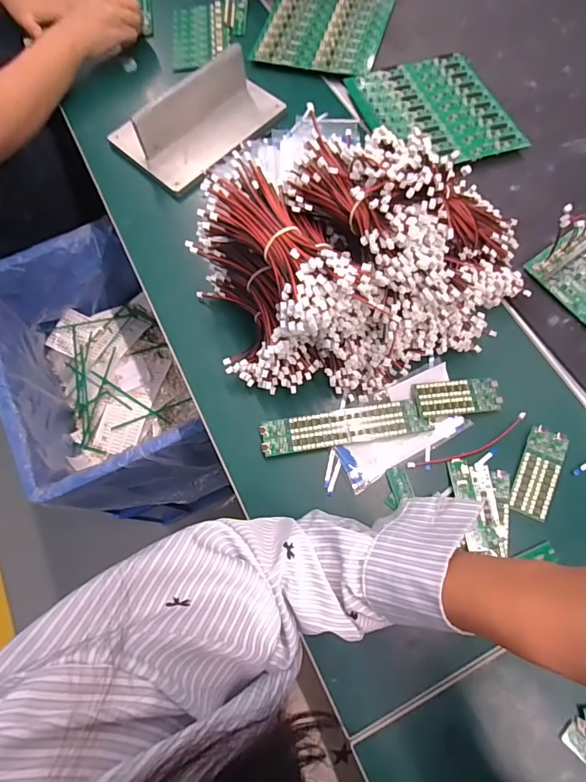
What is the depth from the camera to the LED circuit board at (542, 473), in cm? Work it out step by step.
Edge pixels: (552, 431), (524, 515)
Actual size parallel to the image plane ≈ 8.4 cm
Size in pixels = √((552 − 524)² + (515 − 431)²) = 89 px
Focal length ≈ 430 px
Depth = focal length × actual size / size in pixels = 430 × 8.4 / 89 = 40.6 cm
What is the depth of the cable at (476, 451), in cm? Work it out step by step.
Edge pixels: (408, 468), (525, 416)
Actual size parallel to the image plane ≈ 12.7 cm
Size in pixels = √((525 − 408)² + (468 − 416)²) = 128 px
Depth = focal length × actual size / size in pixels = 430 × 12.7 / 128 = 42.7 cm
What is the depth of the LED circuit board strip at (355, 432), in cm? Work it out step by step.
Edge pixels: (260, 443), (422, 418)
Actual size parallel to the image plane ≈ 16.4 cm
Size in pixels = √((422 − 260)² + (443 − 418)²) = 164 px
Depth = focal length × actual size / size in pixels = 430 × 16.4 / 164 = 43.0 cm
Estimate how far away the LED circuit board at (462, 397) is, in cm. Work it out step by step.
Edge pixels: (415, 404), (499, 393)
Actual size parallel to the image plane ≈ 8.5 cm
Size in pixels = √((499 − 415)² + (404 − 393)²) = 85 px
Depth = focal length × actual size / size in pixels = 430 × 8.5 / 85 = 43.0 cm
